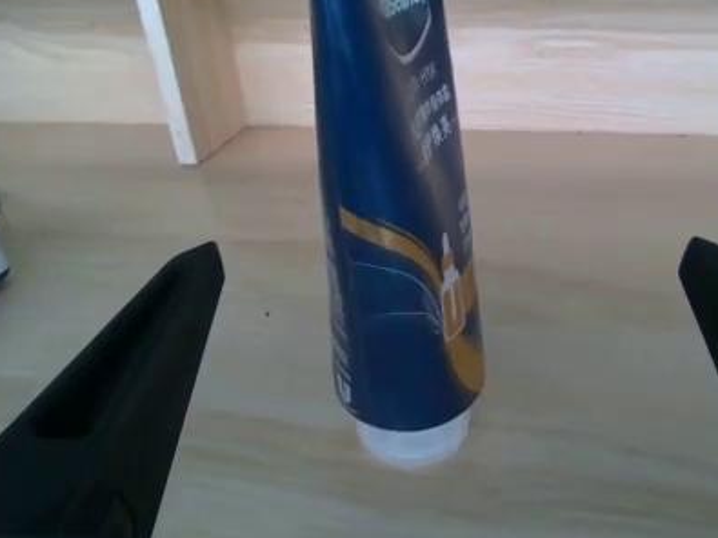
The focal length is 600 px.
In this picture, how far from the camera is pixel (53,397) (mm)? Answer in a sentence. -> From where the picture was taken, pixel (53,397) is about 82mm away.
Checking: how far is the tube near (400,228) from my camera right now (mm)? Answer in a sentence. -> Measured from the camera, the tube near (400,228) is 153mm away.
hey which is further back, pixel (17,140) or pixel (529,380)
Answer in a sentence. -> Comparing how far pixel (17,140) and pixel (529,380) are from the camera, the farther is pixel (17,140).
Depth to pixel (677,46), please. (Unit: mm) Answer in a sentence. -> In this image, the depth of pixel (677,46) is roughly 409mm.
